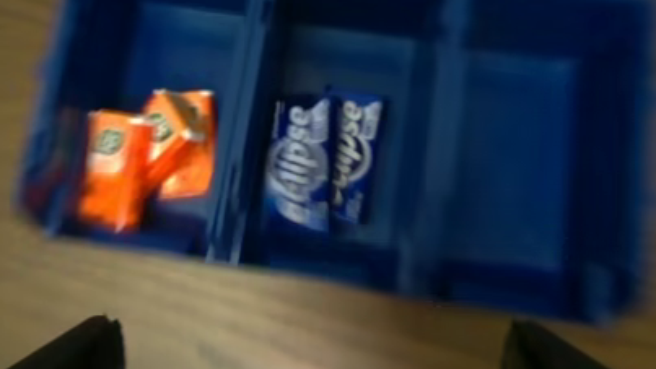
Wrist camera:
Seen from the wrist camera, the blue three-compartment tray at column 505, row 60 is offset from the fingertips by 4 inches to the right.
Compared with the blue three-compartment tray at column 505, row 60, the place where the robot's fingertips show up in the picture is lower.
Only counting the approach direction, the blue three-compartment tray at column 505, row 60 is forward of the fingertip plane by 10 inches.
